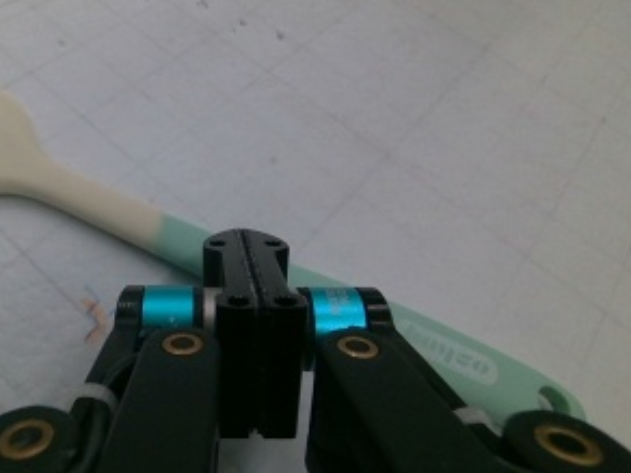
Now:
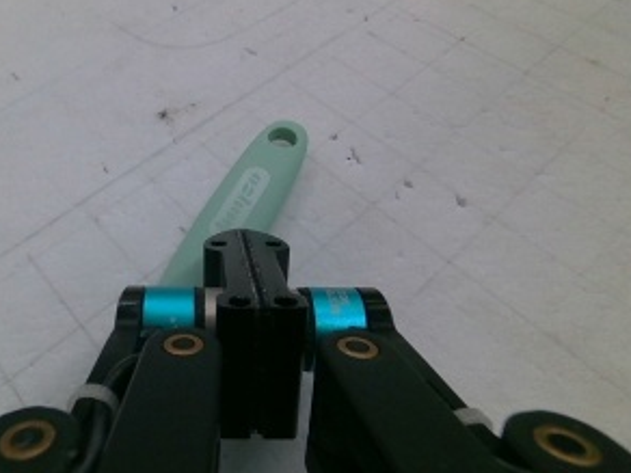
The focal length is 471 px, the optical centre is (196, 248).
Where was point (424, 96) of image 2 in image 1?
out of view
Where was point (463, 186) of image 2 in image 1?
[283, 28]
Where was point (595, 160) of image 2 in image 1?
[374, 18]
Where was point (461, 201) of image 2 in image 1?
[280, 37]
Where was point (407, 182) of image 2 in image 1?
[242, 22]
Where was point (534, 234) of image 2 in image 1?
[329, 59]
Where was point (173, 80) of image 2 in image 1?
out of view
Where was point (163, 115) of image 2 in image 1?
out of view
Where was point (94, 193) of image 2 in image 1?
out of view
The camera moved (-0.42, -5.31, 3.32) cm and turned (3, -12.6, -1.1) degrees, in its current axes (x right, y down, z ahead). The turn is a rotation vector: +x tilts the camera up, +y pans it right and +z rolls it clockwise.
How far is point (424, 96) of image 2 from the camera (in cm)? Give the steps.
Same point in image 1: out of view, so can't triangulate
Depth ~ 14.9 cm
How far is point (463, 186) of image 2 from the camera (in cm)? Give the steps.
Same point in image 1: (283, 28)
Lens distortion: small
Without the rotation = (283, 28) rotated by (-3, 12.6, 1.1) degrees = (397, 46)
Parallax in y = 46 - 186 = -140 px
Pixels from centre = 46 - 248 = -202 px
Depth = (focal length * move down - pixels from centre * move ahead) / parallax = (471 * (-5.31) - (-202) * 3.32) / (-140) = (-2501.01 - (-670.64)) / (-140) = -1830.37 / (-140) = 13.1 cm
